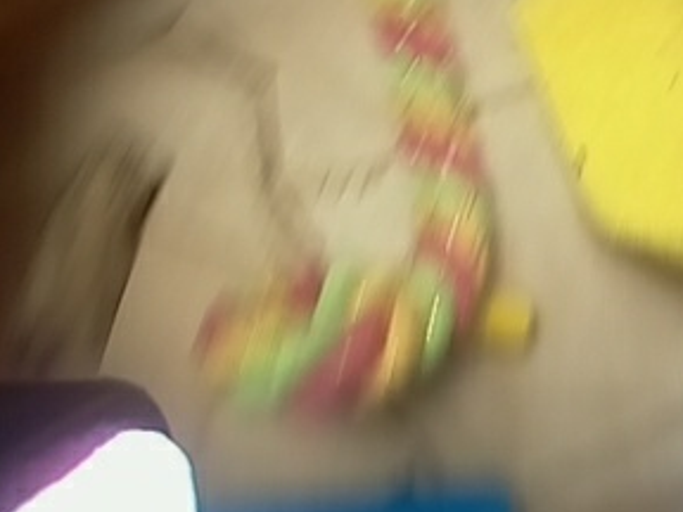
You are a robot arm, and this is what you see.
pixel column 67, row 8 observed depth: 222 mm
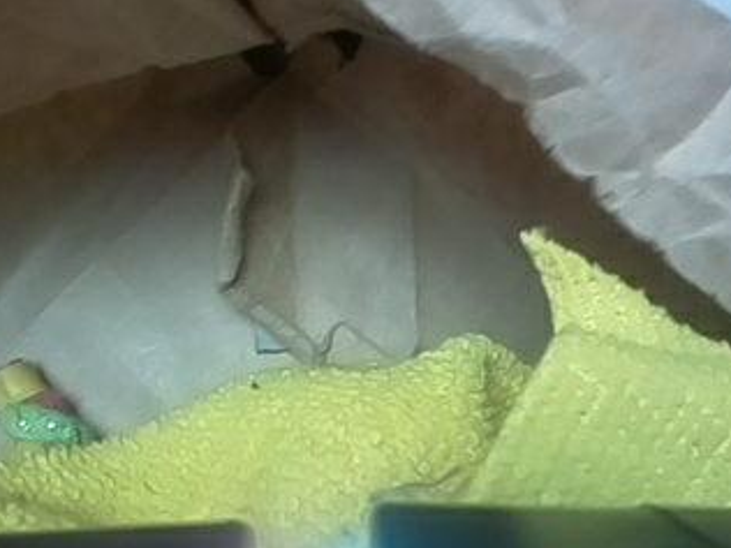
pixel column 468, row 204 observed depth: 181 mm
